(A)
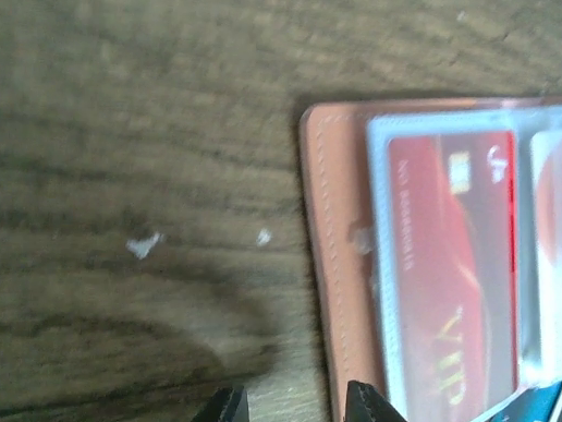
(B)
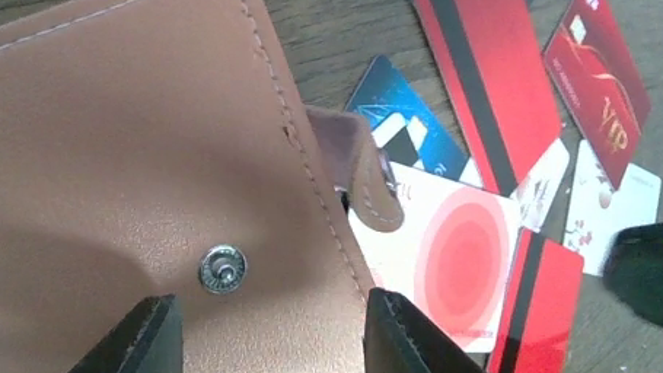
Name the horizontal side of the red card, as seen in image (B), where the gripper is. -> Left
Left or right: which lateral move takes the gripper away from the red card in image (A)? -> Left
